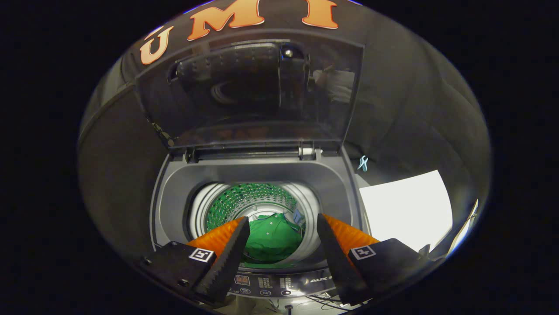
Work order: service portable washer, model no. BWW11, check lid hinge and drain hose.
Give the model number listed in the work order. BWW11
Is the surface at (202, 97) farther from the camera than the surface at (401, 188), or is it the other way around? The surface at (401, 188), I'd say.
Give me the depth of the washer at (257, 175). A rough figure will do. Roughly 28 centimetres.
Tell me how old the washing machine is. I can't tell the washing machine's age from the photo.
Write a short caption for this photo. Gripper over an open washing machine
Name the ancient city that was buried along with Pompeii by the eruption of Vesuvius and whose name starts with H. Herculaneum
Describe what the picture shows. A fisheye view shows two orange and black gripper fingers in front of an open top-loading washing machine with something green inside, and a white sheet lies on the dark surface to the right.
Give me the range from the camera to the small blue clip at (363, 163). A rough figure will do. That's 102 centimetres.
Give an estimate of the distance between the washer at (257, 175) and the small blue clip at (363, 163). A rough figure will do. 101 centimetres or so.
